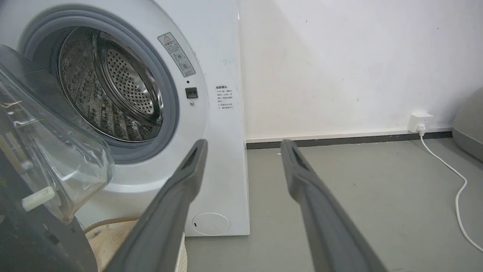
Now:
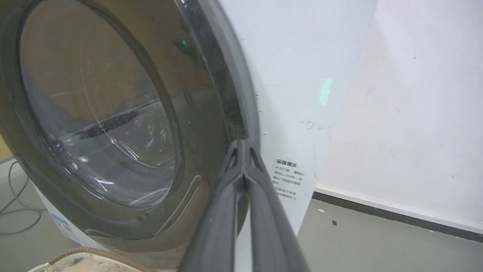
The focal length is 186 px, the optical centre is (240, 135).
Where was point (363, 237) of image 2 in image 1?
[311, 160]
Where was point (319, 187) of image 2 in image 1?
[274, 137]
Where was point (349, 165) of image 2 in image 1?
[286, 110]
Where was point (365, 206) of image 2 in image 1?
[308, 139]
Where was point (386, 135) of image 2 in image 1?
[304, 79]
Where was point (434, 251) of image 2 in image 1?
[362, 156]
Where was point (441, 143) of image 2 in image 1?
[342, 75]
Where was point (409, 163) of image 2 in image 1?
[326, 96]
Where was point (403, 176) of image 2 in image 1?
[326, 108]
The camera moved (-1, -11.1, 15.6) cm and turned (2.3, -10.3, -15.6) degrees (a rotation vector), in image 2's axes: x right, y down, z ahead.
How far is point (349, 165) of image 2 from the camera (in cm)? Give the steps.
Match in image 1: (286, 110)
Lens distortion: small
Without the rotation = (286, 110) rotated by (-2.3, 10.3, 15.6) degrees = (327, 135)
Shift in y = 135 − 165 = -30 px
Pixels from centre = 135 − 135 = 0 px
Depth = (focal length × move down − pixels from centre × move ahead) ÷ shift = (186 × (-11.1) − 0 × 15.6) ÷ (-30) = (-2064.6 − 0) ÷ (-30) = -2064.6 ÷ (-30) = 68.8 cm
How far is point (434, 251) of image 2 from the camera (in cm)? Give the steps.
Match in image 1: (362, 156)
Lens distortion: too large to triangulate
Depth ≈ 65.1 cm
